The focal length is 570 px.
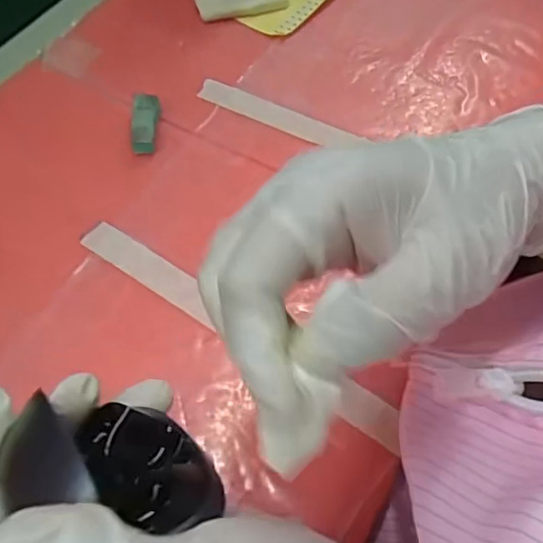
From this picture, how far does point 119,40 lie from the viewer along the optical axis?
41.8cm

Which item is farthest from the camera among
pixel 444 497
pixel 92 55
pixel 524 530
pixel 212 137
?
pixel 92 55

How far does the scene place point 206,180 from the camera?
353mm

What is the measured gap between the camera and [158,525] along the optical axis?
0.162 meters

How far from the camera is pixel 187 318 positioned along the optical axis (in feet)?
1.001

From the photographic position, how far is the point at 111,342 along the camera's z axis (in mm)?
297

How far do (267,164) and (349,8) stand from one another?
6.42 inches

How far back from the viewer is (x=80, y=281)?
0.315 m

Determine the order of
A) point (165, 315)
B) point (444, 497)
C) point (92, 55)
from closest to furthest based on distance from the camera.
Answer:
point (444, 497), point (165, 315), point (92, 55)

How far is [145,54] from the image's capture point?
1.353ft

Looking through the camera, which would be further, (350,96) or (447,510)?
(350,96)

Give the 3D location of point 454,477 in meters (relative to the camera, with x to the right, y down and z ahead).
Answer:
(0.056, 0.063, 0.174)

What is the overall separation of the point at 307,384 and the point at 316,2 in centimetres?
36.6

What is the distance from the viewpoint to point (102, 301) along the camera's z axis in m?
0.310

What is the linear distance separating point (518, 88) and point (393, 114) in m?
0.099

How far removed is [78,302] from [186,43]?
218 millimetres

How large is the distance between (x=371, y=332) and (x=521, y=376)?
0.067 metres

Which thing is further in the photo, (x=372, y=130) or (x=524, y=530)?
(x=372, y=130)

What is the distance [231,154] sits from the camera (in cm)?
36.5

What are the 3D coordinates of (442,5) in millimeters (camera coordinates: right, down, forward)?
(133, -208, 445)

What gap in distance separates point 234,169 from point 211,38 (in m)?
0.127

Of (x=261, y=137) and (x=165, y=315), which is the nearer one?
(x=165, y=315)

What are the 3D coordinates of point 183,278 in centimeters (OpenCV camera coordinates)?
(-4.9, 0.4, 31.8)
